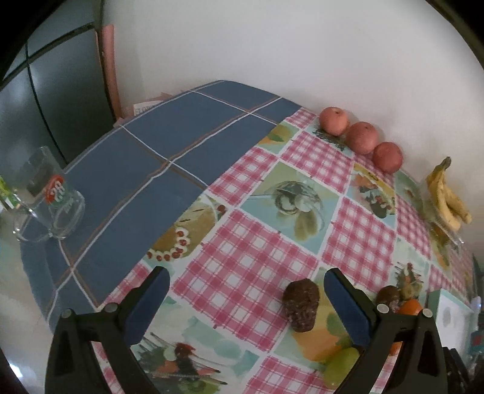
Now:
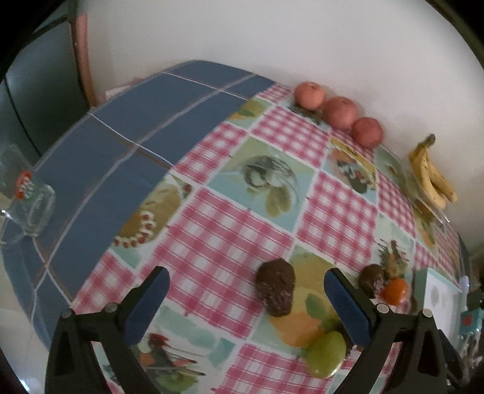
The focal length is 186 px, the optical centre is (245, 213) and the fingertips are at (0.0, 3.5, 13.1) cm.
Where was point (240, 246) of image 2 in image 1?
[270, 266]
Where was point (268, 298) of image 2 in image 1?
[294, 314]
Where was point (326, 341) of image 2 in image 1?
[343, 357]
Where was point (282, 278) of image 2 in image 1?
[308, 296]
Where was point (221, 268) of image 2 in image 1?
[251, 286]
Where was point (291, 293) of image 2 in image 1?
[315, 310]
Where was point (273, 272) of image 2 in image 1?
[300, 290]
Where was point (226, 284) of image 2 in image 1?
[255, 301]
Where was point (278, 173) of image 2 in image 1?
[306, 198]
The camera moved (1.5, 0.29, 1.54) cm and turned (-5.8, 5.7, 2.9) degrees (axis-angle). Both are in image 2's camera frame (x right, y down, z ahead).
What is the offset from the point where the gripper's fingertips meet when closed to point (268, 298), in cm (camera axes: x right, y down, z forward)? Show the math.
Match in image 1: (294, 314)
Lens distortion: too large to triangulate
Estimated depth ~ 15.3 cm
Right of the camera ~ 2.1 cm
Down from the camera ~ 7.5 cm
Offset = (right, down, depth) - fingertips = (2.1, 7.5, 15.3) - (0.0, 3.5, 13.1) = (2.1, 4.0, 2.2) cm
If I closed now, would that point be between the fingertips? no
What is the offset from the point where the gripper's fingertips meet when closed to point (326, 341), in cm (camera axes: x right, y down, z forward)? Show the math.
Match in image 1: (343, 357)
Lens distortion: too large to triangulate
Estimated depth ~ 13.8 cm
Right of the camera ~ 7.9 cm
Down from the camera ~ 12.6 cm
Offset = (right, down, depth) - fingertips = (7.9, 12.6, 13.8) - (0.0, 3.5, 13.1) = (7.9, 9.1, 0.7) cm
If I closed now, would that point be between the fingertips? no
